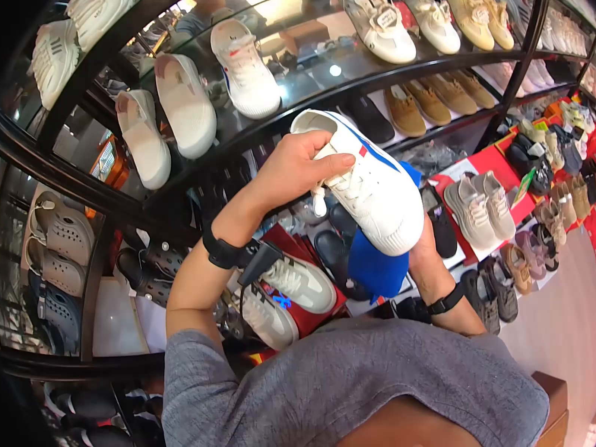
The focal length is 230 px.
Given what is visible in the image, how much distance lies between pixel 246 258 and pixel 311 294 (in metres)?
0.259

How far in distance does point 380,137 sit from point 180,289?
2.006ft

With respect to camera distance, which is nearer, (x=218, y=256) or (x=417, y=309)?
(x=218, y=256)

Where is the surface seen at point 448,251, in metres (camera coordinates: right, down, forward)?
(0.442, 0.082, 0.568)

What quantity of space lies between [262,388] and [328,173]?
23.5cm

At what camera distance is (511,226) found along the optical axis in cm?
47.0

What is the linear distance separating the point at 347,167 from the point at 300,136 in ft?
0.206

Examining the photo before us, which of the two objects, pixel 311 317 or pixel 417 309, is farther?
pixel 311 317

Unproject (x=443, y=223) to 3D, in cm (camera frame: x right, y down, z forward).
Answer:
(40.5, -0.1, 54.8)

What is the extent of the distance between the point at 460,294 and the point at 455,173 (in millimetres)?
525

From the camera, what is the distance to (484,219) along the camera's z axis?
0.500 m

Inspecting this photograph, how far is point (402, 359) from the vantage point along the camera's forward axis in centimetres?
20.0

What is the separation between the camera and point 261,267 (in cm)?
29.8

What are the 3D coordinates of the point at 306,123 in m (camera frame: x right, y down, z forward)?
(0.011, -0.159, 0.339)

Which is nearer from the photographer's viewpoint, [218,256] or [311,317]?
[218,256]

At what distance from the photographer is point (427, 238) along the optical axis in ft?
0.926

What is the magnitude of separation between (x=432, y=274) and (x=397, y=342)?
0.118m

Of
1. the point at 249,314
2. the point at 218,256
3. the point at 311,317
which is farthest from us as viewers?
the point at 311,317

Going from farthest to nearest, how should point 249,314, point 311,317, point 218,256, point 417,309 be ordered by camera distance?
point 311,317
point 249,314
point 417,309
point 218,256

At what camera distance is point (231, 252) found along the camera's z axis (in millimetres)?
274

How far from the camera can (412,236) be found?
246mm

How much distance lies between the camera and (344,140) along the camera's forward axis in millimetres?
254

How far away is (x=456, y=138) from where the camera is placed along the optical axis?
2.940 feet
